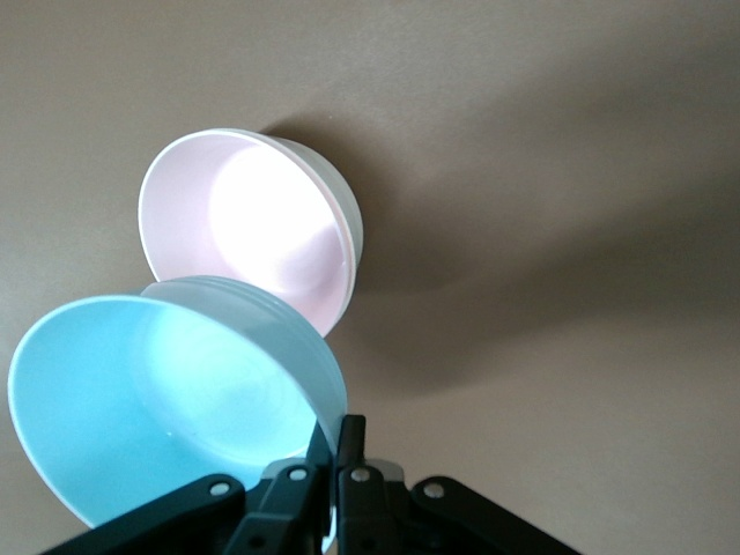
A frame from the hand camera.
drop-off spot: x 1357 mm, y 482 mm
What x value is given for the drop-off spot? 1357 mm
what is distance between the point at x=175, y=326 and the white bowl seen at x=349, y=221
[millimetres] 91 mm
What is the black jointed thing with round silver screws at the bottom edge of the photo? a robot gripper
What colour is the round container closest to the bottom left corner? It is light blue.
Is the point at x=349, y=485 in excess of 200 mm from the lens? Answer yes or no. no
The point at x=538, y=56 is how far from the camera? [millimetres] 192 mm
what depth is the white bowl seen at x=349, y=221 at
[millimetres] 217 mm
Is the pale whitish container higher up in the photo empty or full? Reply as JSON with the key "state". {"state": "empty"}
